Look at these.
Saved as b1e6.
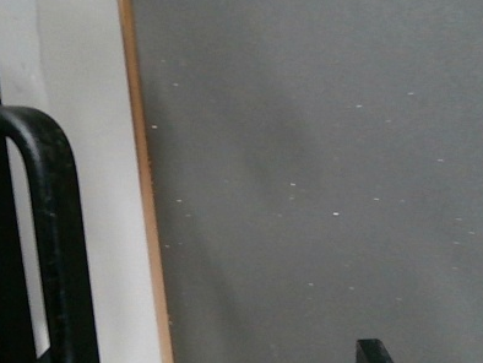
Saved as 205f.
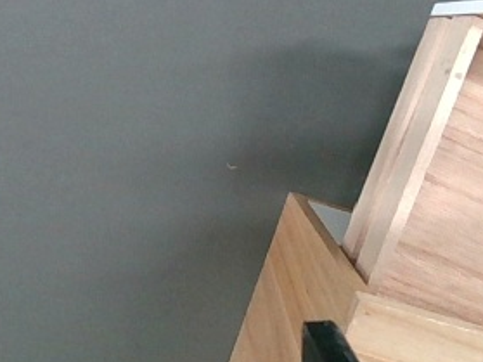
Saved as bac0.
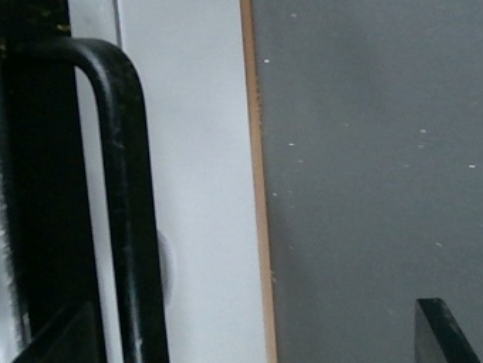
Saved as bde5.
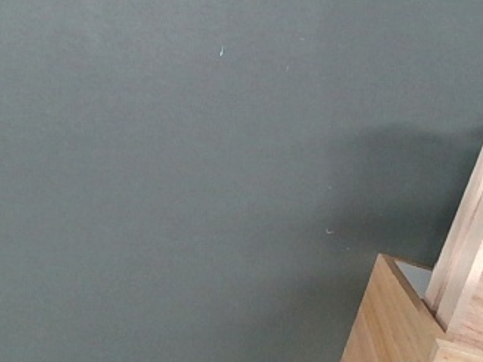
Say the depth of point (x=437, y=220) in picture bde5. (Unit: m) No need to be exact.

0.57 metres, roughly.

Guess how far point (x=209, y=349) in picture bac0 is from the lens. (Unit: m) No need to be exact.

Estimated at 0.27 metres.

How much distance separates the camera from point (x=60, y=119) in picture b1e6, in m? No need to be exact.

Around 0.22 metres.

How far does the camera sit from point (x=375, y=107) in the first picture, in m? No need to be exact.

Point (x=375, y=107) in the first picture sits about 0.25 metres away.

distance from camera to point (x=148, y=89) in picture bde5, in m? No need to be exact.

Roughly 0.56 metres.

